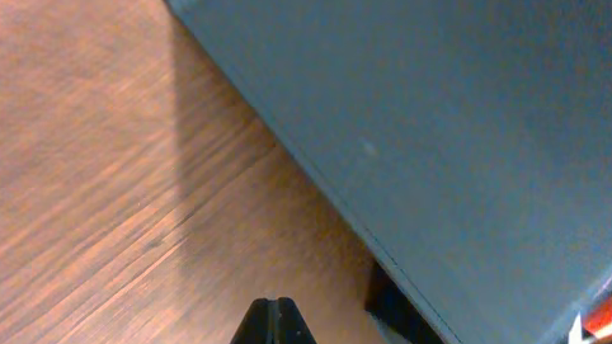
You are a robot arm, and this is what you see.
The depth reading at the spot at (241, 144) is seven inches.
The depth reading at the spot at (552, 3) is seven inches.
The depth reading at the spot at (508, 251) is six inches.
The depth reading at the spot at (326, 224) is eight inches.
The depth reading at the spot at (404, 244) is six inches.
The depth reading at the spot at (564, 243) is six inches.
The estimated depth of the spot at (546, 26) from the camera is six inches.
